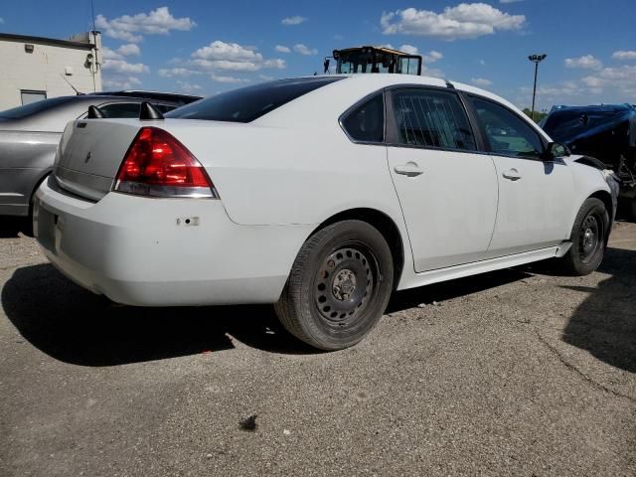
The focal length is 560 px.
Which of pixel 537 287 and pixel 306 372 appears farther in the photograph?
pixel 537 287

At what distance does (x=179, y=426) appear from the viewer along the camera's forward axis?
2.49m

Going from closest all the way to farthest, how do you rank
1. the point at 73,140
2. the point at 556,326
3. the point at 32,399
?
1. the point at 32,399
2. the point at 73,140
3. the point at 556,326

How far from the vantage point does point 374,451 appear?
2.35m

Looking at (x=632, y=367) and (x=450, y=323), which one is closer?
(x=632, y=367)

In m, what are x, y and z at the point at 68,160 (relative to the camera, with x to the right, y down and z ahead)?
(-1.43, -0.45, 3.20)

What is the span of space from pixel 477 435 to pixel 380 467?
1.71 feet

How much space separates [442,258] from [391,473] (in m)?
1.80

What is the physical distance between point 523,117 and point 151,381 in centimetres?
345

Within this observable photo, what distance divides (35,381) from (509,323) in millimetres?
2982

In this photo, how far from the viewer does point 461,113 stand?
3.97 metres

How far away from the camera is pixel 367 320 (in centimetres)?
342

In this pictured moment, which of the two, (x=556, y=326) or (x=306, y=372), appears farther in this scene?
(x=556, y=326)

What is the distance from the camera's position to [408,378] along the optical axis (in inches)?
119

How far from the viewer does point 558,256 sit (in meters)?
4.95

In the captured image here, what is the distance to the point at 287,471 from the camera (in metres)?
2.21

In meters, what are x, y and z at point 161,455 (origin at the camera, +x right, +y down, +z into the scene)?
(-0.63, 0.88, 2.27)

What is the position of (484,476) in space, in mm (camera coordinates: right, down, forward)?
(657, 939, 2211)

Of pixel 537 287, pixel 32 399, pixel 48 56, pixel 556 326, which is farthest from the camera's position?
pixel 48 56

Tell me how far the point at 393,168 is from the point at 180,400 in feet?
5.72

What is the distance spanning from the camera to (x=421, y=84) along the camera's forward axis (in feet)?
12.3

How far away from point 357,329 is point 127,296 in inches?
54.6

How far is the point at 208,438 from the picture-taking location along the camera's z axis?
7.88 ft
